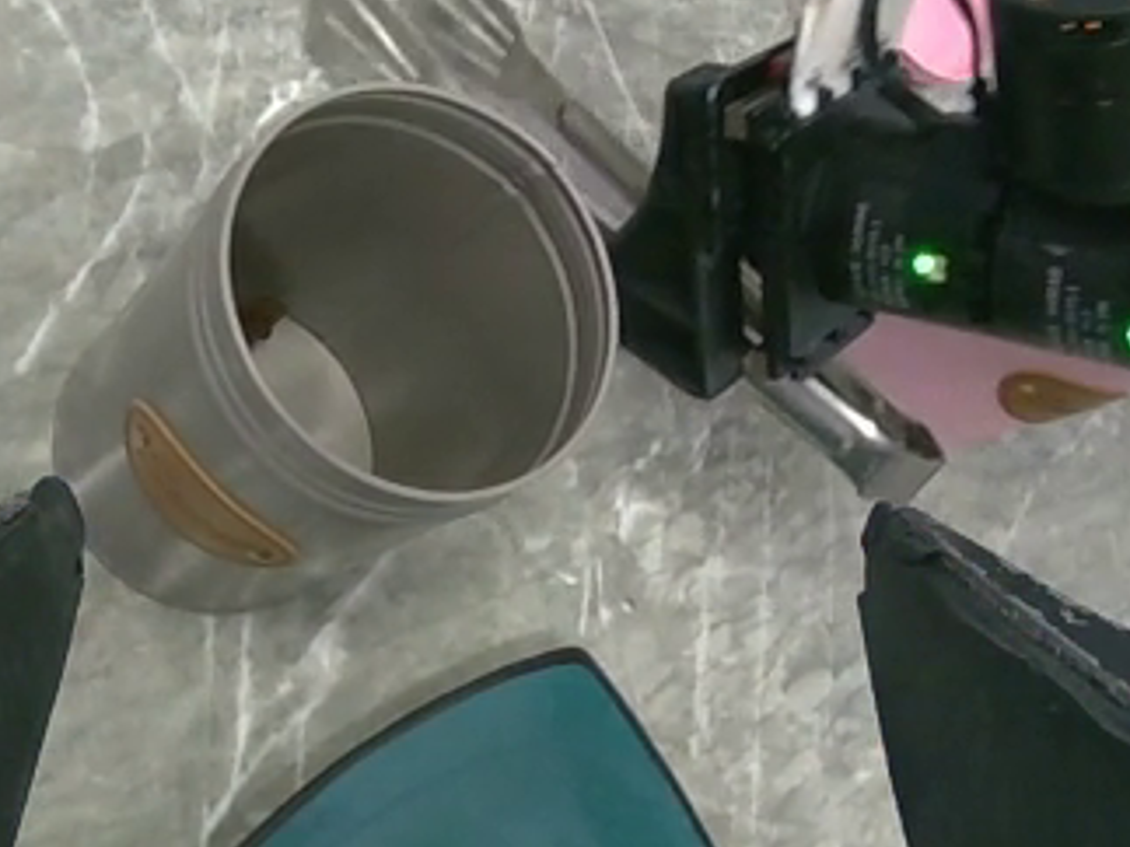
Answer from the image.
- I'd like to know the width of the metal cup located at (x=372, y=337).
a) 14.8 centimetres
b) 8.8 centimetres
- b) 8.8 centimetres
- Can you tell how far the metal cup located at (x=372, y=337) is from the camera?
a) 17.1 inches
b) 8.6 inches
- a) 17.1 inches
